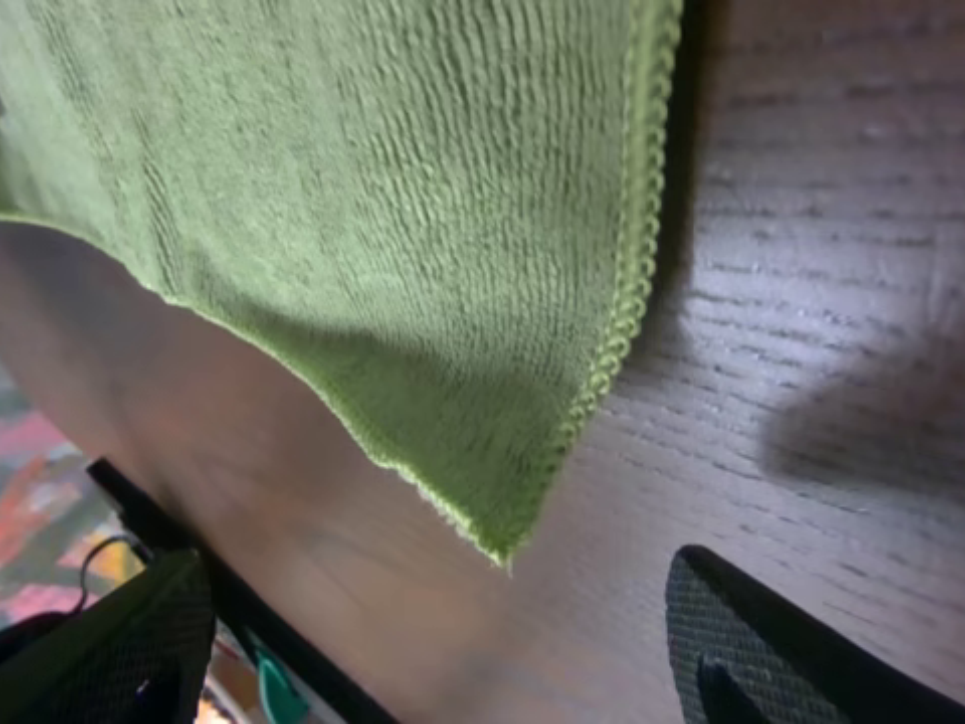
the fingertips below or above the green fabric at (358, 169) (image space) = Below.
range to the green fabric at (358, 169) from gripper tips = 71 mm.
